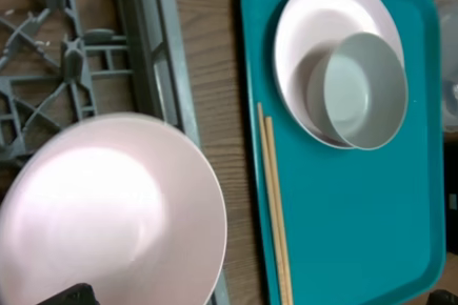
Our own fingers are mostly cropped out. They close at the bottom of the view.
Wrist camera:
- axial distance tip to the teal tray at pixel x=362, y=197: 309 mm.
- the plate at pixel x=325, y=16 height off gripper centerline, wrist view: 71 mm up.
- forward reach from the jaw tips to the plate at pixel x=325, y=16: 348 mm.
- TCP lateral offset to the bowl at pixel x=358, y=87: 115 mm to the right.
- the bowl at pixel x=358, y=87 along-axis distance ahead of gripper: 346 mm.
